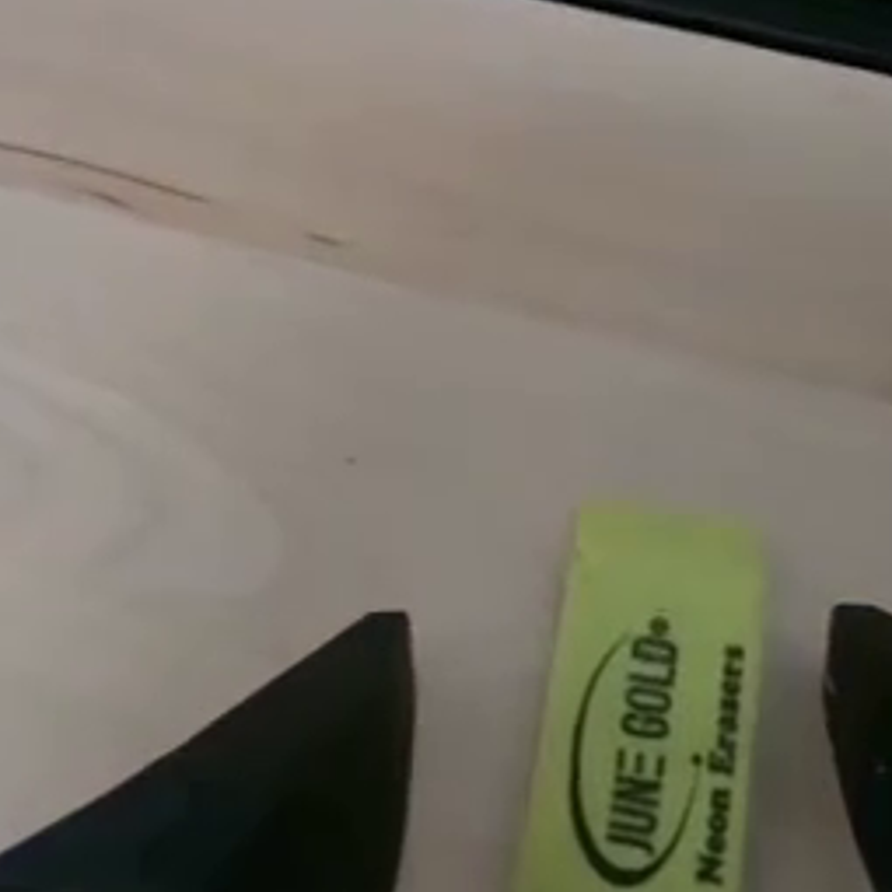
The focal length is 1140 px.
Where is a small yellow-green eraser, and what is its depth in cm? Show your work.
Position in the image: (638, 813)
Edge pixels: (540, 751), (747, 783)
Size in the image = √((747 - 540)² + (783 - 751)²) = 209 px
Actual size ≈ 2.2 cm
Depth = focal length · actual size / size in the image = 1140 · 2.2 / 209 = 12.0 cm
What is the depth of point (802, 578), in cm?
13.0
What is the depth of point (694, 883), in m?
0.11
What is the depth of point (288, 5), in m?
0.17
